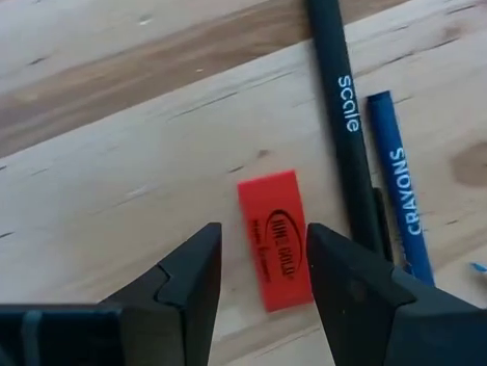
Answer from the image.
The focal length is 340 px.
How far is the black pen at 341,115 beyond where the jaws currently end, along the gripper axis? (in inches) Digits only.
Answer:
0.6
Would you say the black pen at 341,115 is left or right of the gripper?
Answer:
right
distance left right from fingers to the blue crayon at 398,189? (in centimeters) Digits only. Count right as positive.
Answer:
4.5
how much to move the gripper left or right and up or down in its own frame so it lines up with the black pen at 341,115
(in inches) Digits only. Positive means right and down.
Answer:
0.9, -1.5
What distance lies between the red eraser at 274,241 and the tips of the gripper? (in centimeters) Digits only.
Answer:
0.6
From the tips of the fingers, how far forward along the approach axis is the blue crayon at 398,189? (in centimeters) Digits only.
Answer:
1.1
